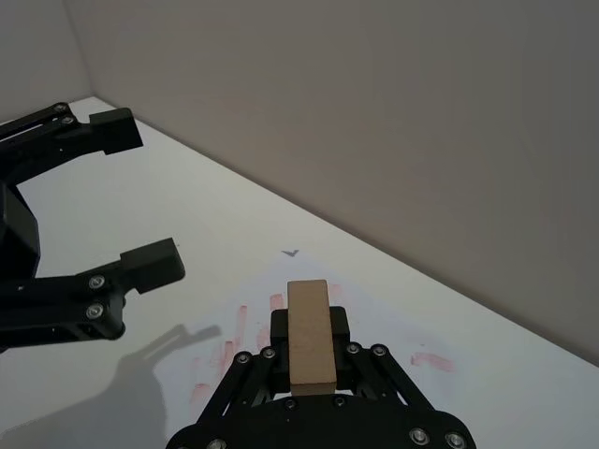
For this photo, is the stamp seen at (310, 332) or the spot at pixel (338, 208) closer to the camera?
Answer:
That would be the stamp seen at (310, 332).
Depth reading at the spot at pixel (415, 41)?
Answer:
Approximately 29.6cm.
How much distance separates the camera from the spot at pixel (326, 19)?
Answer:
Somewhere near 33.3cm.
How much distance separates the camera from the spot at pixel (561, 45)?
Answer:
Close to 24.4cm.
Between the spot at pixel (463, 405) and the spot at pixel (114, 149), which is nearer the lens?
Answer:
Looks like the spot at pixel (114, 149).
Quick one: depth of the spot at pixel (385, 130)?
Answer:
It's roughly 35.0cm from the lens.
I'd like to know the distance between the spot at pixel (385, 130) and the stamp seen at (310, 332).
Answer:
Roughly 25.4cm in a straight line.
